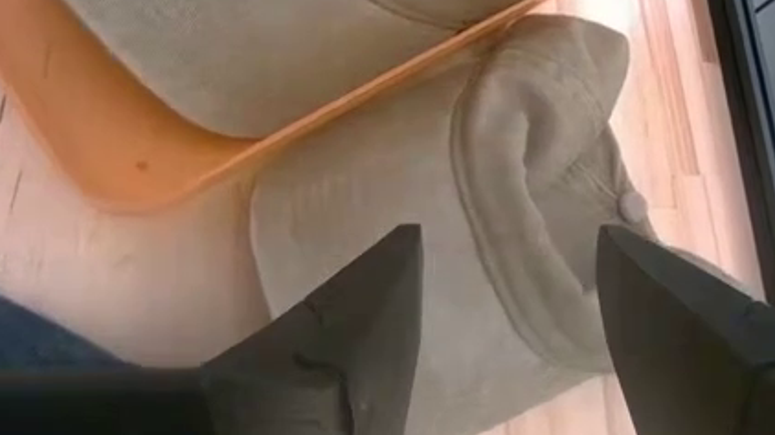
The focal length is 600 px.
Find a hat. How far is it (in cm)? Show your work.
Position in the image: (474, 156)
Edge pixels: (402, 91), (565, 387)
Apparent size = sqrt((565 - 402)**2 + (387 - 91)**2) = 338 px
Real size ~ 13.3 cm
Distance = focal length * real size / apparent size = 600 * 13.3 / 338 = 23.6 cm
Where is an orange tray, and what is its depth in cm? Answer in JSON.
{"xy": [140, 160], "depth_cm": 21.2}
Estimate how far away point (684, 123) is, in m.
0.365
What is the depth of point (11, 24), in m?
0.205
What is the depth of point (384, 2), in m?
0.202
